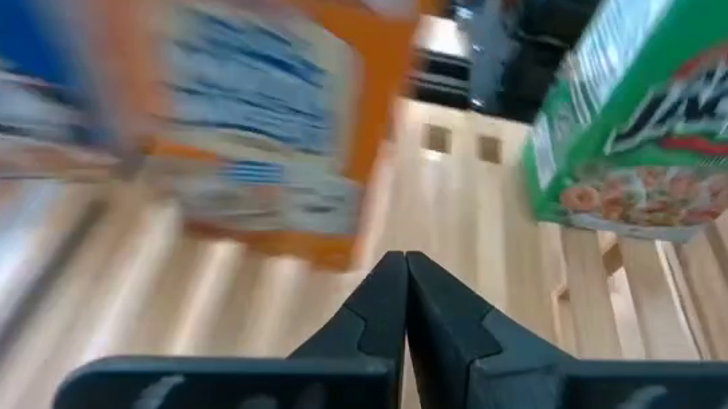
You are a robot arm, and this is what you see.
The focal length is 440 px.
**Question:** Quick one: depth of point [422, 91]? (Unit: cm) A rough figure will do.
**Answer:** 49 cm

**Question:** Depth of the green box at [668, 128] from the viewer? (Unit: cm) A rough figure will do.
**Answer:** 14 cm

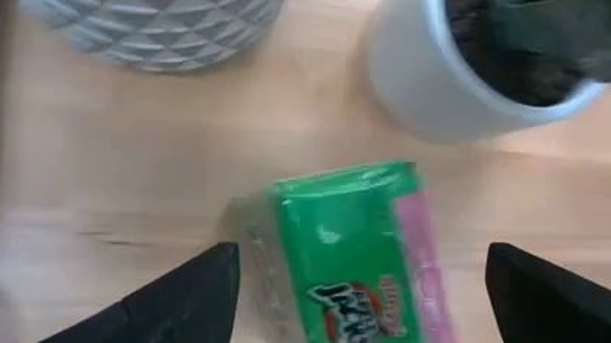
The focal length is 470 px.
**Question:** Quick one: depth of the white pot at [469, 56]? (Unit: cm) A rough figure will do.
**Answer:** 20 cm

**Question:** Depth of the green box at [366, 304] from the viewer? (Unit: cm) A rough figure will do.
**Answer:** 12 cm

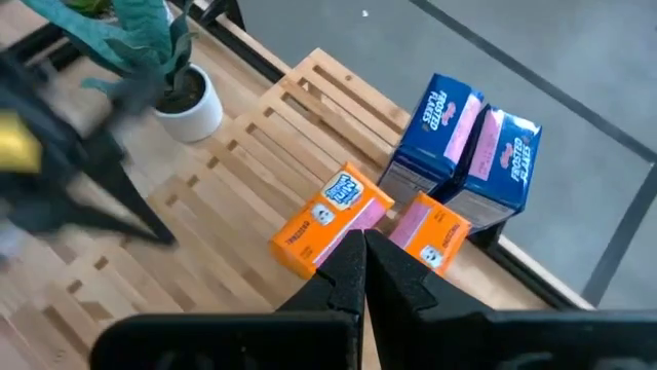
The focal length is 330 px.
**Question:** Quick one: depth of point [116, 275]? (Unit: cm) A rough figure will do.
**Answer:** 30 cm

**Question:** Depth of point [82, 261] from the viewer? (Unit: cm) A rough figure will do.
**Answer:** 30 cm

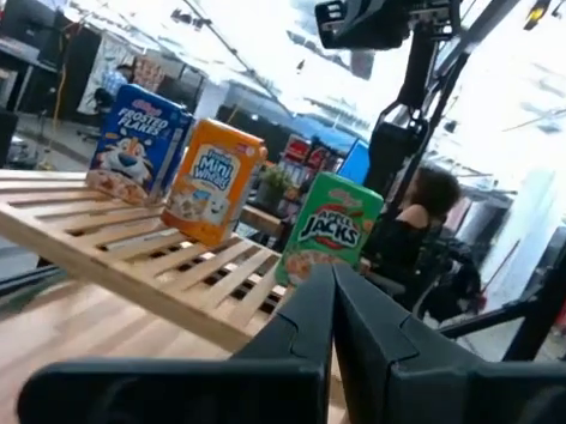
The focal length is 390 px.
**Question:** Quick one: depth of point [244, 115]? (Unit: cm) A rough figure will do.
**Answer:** 529 cm

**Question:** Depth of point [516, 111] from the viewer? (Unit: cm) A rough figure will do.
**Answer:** 461 cm

